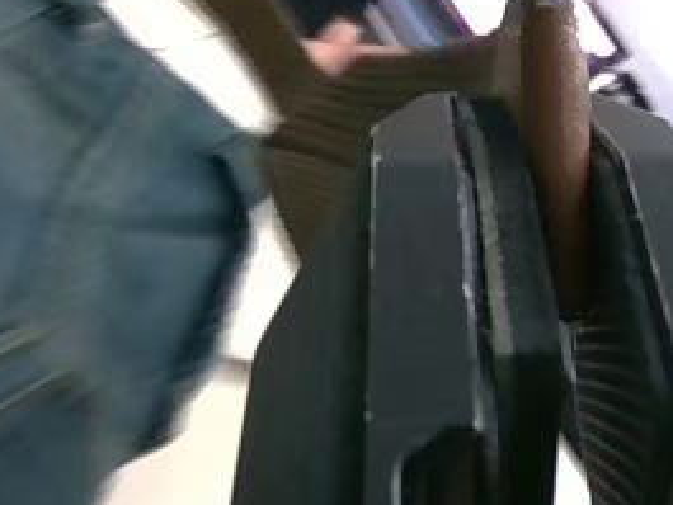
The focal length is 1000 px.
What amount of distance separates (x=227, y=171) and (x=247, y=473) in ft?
0.922

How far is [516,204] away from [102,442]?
0.174 m

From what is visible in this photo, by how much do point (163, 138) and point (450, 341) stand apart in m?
0.265

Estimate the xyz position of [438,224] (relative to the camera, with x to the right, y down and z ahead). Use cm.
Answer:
(0.7, -0.2, 6.9)

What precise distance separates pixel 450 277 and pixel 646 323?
0.042 feet

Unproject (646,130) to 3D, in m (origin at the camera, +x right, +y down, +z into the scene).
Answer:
(0.025, -0.010, 0.079)

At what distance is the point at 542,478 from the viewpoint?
6.7cm

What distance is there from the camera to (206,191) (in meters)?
0.323

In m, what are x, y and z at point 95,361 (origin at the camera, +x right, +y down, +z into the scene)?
(-0.054, 0.024, 0.235)

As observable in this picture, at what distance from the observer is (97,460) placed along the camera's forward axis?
22.6cm

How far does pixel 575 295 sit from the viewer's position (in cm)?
7.3

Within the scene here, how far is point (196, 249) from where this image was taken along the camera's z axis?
0.302m

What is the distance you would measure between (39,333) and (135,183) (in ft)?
0.263

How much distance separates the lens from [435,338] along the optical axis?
6.2 cm

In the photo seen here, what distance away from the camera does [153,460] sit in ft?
0.891

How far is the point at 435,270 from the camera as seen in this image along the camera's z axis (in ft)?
0.216

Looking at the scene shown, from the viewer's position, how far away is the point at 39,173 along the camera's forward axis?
0.250 m
